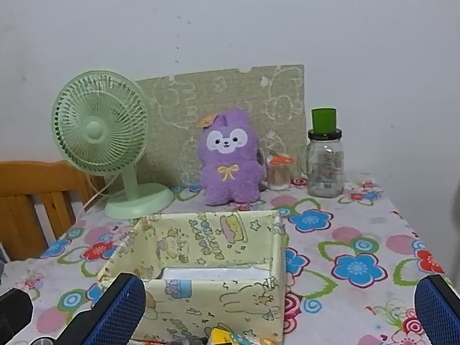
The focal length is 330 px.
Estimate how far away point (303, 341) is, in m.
0.332
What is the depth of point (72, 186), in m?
0.771
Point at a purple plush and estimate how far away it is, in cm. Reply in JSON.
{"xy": [227, 149], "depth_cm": 68.9}
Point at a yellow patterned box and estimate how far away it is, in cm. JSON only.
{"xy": [209, 271], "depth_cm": 44.8}
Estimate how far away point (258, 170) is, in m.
0.704
